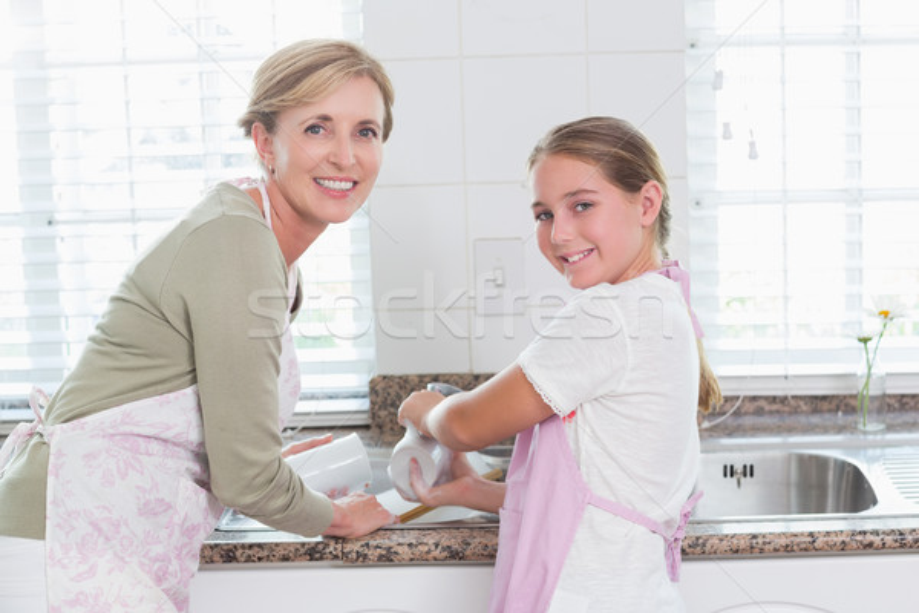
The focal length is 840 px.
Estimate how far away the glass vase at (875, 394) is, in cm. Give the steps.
Edges: (874, 368), (874, 432)
True span ≈ 12.3 cm
Span in pixels = 432 - 368 = 64 px
Distance = focal length × true span / span in pixels = 840 × 12.3 / 64 = 161.4 cm
